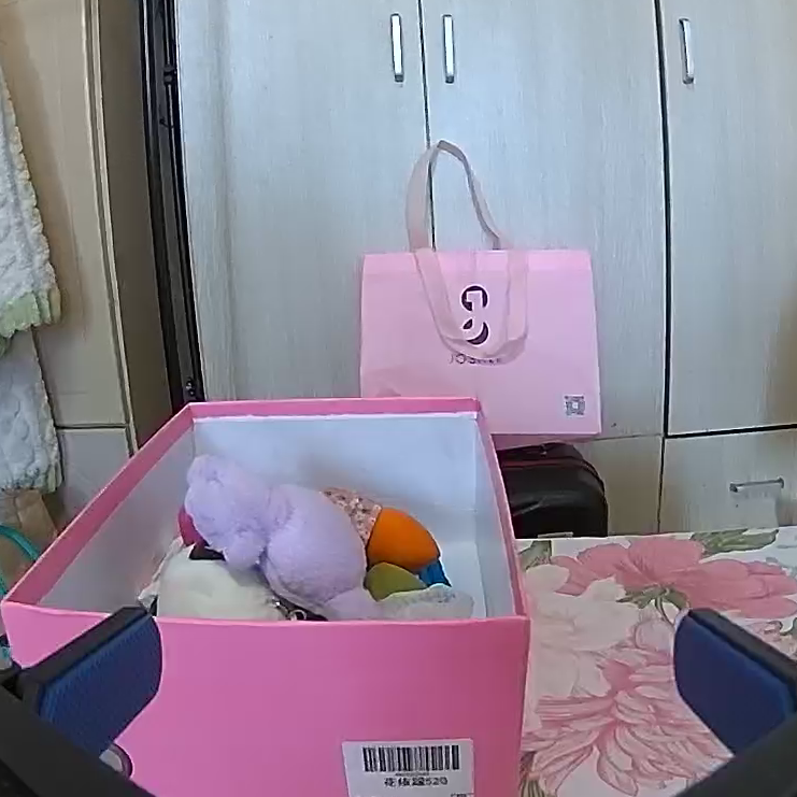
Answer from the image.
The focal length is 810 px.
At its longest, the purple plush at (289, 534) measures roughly 9.5 centimeters.
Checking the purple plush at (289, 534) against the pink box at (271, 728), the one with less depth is the pink box.
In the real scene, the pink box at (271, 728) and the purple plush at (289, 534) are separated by 11.8 centimeters, point to point.
